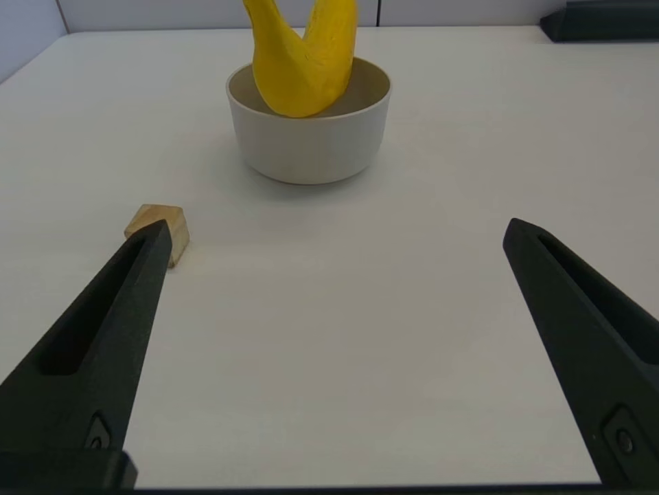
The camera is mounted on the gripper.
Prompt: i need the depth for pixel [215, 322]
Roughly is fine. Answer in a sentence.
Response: The depth of pixel [215, 322] is 234 millimetres.

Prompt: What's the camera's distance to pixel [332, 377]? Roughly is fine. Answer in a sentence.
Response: The estimated depth of pixel [332, 377] from the camera is 213 millimetres.

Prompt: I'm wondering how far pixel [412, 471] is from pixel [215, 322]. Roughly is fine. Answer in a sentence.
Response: The distance from pixel [215, 322] to pixel [412, 471] is 119 millimetres.

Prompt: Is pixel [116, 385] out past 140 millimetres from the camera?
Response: no

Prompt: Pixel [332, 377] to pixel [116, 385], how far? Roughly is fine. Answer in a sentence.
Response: The distance of pixel [332, 377] from pixel [116, 385] is about 144 millimetres.

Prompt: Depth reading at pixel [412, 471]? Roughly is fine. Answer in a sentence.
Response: From where the picture was taken, pixel [412, 471] is about 184 millimetres away.

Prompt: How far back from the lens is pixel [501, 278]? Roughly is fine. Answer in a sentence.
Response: Measured from the camera, pixel [501, 278] is 253 millimetres away.

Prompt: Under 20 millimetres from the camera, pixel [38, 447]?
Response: no

